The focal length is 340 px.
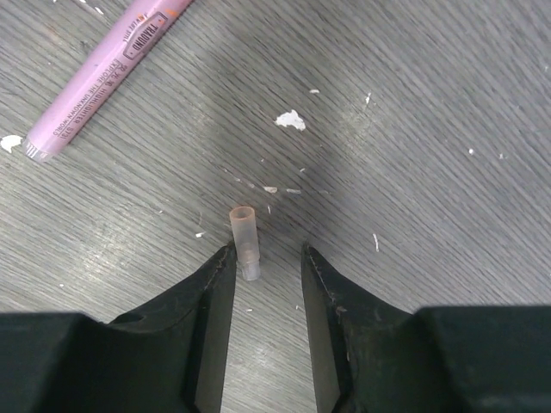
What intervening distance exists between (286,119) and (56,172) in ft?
0.306

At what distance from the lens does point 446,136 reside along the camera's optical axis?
4.78 inches

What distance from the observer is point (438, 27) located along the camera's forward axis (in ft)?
0.341

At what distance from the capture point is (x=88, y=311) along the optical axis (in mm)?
173

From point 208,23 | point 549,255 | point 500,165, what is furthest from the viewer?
point 549,255

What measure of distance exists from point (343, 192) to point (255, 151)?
1.50 inches

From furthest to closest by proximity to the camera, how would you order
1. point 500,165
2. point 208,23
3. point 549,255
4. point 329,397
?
1. point 549,255
2. point 500,165
3. point 208,23
4. point 329,397

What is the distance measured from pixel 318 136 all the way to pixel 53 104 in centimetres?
9.1

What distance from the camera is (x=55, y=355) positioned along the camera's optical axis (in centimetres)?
3.3

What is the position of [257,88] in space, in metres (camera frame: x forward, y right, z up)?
(0.115, -0.004, 0.042)

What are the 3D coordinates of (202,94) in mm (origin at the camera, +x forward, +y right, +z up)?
(116, -24, 40)

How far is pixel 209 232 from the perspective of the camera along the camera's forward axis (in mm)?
146

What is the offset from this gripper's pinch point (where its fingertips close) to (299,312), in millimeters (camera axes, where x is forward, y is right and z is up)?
(19, 16, -33)

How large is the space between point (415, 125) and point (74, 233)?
5.78 inches

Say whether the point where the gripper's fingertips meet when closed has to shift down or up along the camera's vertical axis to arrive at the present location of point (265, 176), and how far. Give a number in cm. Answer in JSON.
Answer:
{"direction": "up", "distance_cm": 3.1}

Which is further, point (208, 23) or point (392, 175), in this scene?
point (392, 175)

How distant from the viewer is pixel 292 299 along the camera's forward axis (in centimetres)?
16.4

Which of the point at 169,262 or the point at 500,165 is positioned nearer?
the point at 500,165

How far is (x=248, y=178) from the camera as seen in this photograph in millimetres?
132

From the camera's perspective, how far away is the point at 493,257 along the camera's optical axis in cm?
14.8

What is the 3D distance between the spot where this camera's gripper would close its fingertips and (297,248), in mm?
14

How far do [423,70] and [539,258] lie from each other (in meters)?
0.103

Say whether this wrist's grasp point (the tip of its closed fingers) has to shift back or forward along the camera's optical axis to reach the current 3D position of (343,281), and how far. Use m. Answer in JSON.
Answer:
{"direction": "back", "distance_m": 0.050}

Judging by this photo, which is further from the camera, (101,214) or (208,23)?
(101,214)

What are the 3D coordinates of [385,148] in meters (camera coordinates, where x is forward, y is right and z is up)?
(0.124, 0.042, 0.023)

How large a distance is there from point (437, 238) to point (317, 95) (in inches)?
3.18

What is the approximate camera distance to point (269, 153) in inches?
4.99
